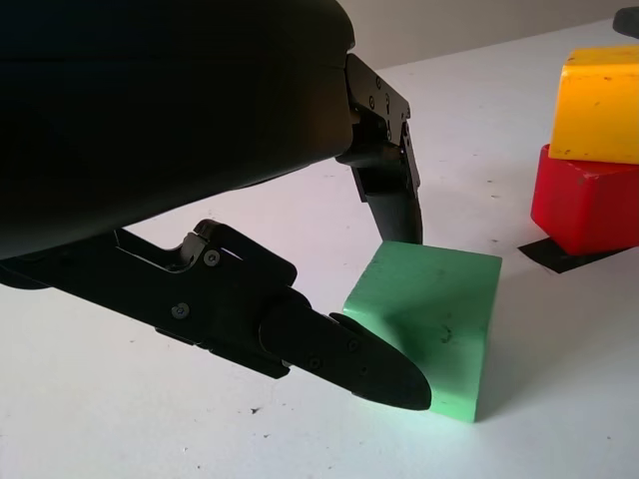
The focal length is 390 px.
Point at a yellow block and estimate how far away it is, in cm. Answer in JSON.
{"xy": [597, 100], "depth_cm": 18.3}
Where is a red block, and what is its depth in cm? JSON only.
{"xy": [586, 200], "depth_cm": 20.0}
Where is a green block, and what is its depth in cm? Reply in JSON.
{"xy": [424, 298], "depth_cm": 14.1}
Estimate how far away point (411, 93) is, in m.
0.513
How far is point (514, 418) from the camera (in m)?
0.153
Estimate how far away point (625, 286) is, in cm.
19.6
